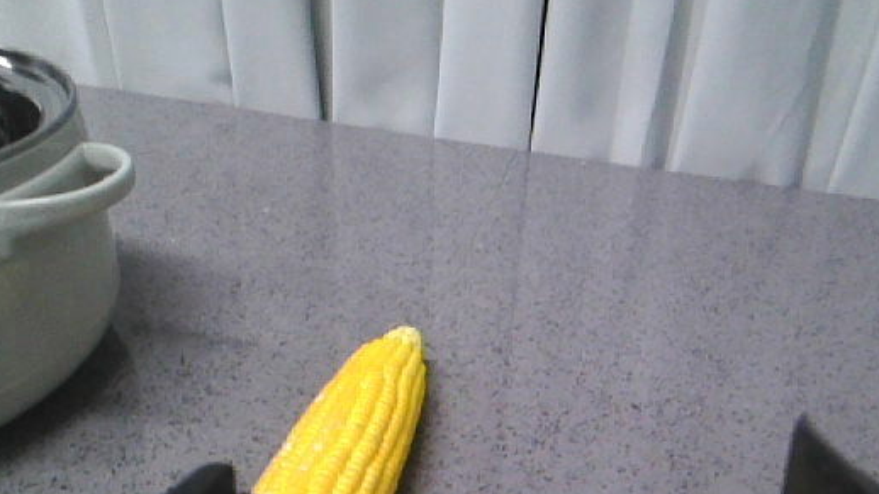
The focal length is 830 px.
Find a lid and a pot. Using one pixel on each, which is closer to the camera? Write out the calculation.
Lid: pixel (19, 95), depth ~ 42.5 cm
Pot: pixel (41, 187), depth ~ 34.4 cm
Compare the depths: 34.4 < 42.5
Closer to the camera: pot
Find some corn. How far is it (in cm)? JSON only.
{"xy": [324, 493], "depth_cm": 31.2}
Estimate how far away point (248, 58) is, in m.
0.772
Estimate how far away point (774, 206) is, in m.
0.700
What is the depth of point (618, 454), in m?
0.414
